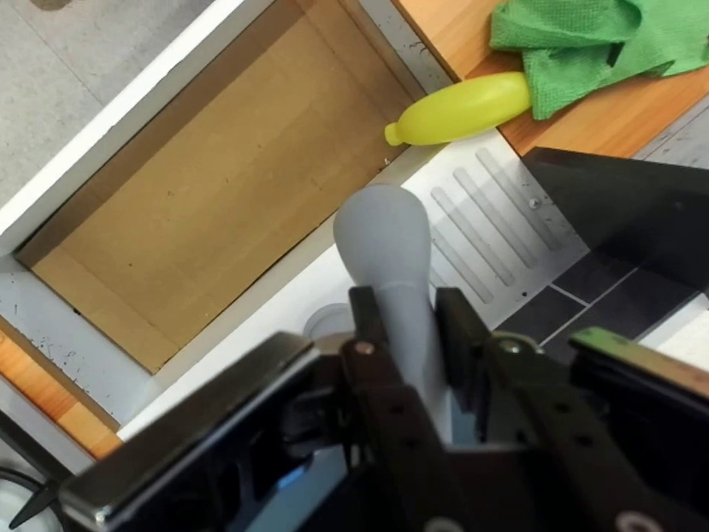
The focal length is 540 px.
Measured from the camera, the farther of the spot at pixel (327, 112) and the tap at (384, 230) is the spot at pixel (327, 112).
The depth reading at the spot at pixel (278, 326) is 37 cm.
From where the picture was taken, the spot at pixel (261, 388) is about 11 cm away.
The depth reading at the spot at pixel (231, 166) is 43 cm.
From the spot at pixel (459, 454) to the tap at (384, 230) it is 10 cm.
